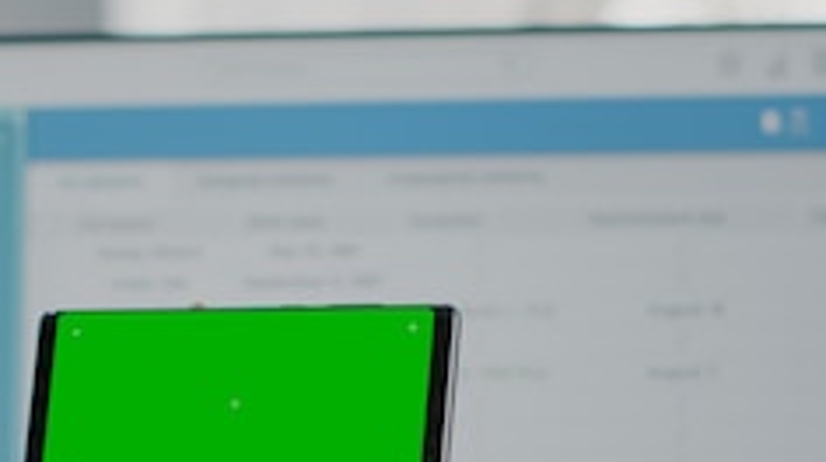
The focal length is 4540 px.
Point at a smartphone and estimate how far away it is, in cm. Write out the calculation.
Pixel: (243, 404)
Edges: (33, 411), (449, 397)
Size in the image = √((449 - 33)² + (411 - 397)²) = 416 px
Physical size ≈ 17.3 cm
Depth = focal length × physical size / size in the image = 4540 × 17.3 / 416 = 188.8 cm
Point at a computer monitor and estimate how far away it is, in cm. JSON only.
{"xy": [575, 432], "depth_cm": 209.9}
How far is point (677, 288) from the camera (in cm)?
209.7
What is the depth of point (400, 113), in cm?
213.0
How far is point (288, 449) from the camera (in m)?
1.88
